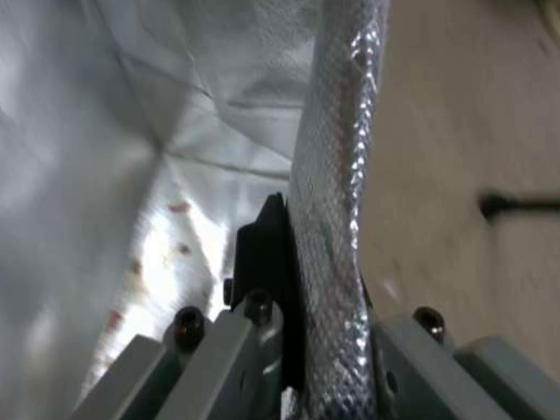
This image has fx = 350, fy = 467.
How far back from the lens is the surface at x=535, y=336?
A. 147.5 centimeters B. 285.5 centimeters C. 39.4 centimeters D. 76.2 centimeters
C.
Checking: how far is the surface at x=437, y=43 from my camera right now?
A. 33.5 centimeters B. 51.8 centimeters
B.
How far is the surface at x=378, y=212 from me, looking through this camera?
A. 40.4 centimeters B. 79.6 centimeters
A.
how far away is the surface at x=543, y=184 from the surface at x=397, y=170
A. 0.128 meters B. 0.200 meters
B.
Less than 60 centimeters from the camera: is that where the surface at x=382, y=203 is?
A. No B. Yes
B.
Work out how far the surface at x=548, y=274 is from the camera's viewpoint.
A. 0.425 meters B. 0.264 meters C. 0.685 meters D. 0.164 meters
A.
